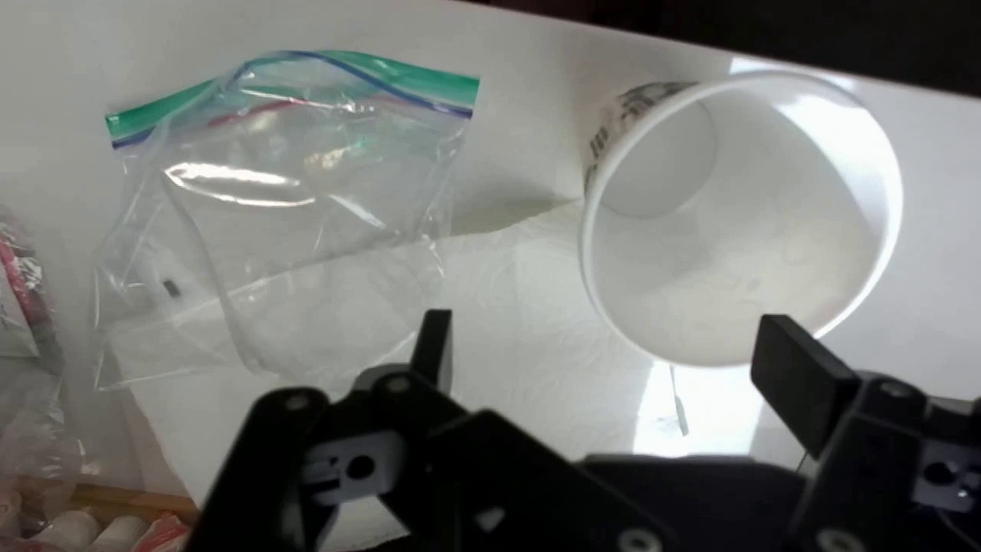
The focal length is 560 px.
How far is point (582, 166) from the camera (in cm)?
26.2
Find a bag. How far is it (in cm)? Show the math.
Pixel: (291, 215)
Opposite edges: (129, 198), (440, 259)
Size in pixels = √((440 − 129)² + (259 − 198)²) = 317 px
Physical size ≈ 15.4 cm
Depth = focal length × physical size ÷ size in pixels = 560 × 15.4 ÷ 317 = 27.2 cm
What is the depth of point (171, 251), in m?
0.28
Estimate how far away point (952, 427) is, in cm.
11.2
